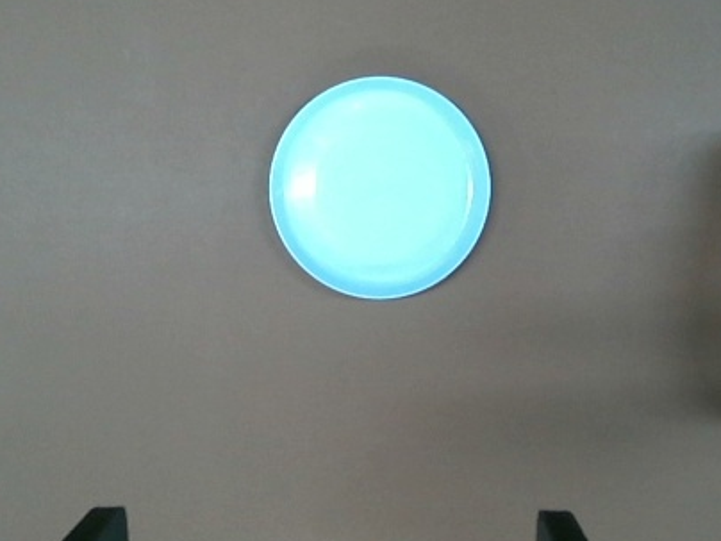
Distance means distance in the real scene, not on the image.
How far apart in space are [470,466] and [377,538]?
106mm

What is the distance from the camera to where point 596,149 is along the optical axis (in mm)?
595

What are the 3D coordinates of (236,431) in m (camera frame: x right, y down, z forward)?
(-0.110, 0.143, 0.615)

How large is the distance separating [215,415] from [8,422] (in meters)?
0.187

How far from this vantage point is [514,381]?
0.607m

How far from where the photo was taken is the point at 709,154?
1.946 ft

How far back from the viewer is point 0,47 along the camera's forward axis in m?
0.604

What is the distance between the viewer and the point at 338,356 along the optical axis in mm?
609

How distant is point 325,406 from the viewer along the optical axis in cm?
61.2

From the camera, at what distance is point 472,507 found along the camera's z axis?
24.14 inches

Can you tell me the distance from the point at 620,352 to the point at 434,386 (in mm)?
167

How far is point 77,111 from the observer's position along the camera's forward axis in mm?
605

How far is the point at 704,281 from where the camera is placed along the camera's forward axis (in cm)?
59.8

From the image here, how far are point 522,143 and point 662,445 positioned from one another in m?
0.296

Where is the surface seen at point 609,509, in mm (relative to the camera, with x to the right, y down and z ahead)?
(224, 216, 610)

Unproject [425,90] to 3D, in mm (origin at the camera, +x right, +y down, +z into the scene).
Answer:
(54, -150, 578)

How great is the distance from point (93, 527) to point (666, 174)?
57.3 cm

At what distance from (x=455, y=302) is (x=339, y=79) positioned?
0.712 ft
